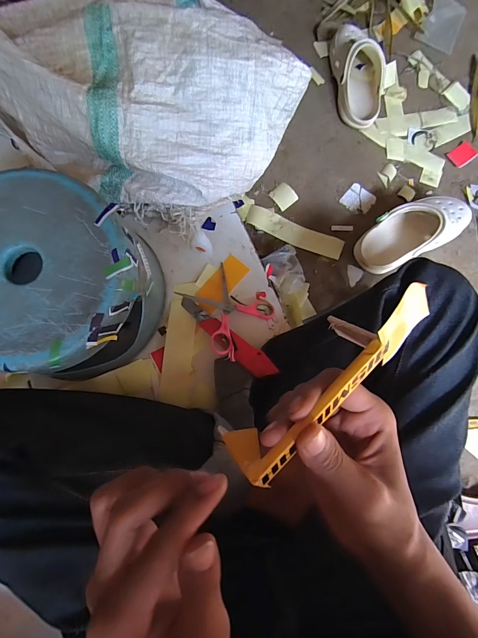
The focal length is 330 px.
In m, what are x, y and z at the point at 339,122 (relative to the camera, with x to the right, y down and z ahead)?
(0.220, -0.432, 0.720)

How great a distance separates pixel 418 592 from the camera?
224 millimetres

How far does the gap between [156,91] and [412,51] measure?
0.726m

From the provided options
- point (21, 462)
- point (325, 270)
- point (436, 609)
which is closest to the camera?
point (436, 609)

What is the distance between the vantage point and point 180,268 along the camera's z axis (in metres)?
0.526

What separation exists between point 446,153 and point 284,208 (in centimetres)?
41.4

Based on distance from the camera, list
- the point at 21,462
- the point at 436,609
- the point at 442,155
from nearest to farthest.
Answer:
1. the point at 436,609
2. the point at 21,462
3. the point at 442,155

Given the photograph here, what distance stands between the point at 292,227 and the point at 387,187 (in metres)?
0.236

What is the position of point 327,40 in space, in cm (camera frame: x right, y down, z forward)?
(20.5, -64.8, 76.4)

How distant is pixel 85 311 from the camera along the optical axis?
1.144 ft

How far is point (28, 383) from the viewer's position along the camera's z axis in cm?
49.3

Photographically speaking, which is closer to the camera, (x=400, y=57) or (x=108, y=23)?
(x=108, y=23)

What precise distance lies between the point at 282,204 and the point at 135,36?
0.363 m

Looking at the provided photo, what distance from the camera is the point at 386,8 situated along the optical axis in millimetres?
786

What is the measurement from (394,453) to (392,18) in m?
1.023

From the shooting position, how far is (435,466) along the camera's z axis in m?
0.366

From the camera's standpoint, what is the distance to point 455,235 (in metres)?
0.638

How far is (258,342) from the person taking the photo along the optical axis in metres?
0.507

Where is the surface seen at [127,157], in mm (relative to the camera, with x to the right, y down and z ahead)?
(-143, -206, 420)

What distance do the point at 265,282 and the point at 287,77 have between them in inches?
11.14

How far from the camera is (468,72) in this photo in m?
0.776

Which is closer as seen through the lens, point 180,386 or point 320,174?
point 180,386

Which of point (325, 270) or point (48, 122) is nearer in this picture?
point (48, 122)
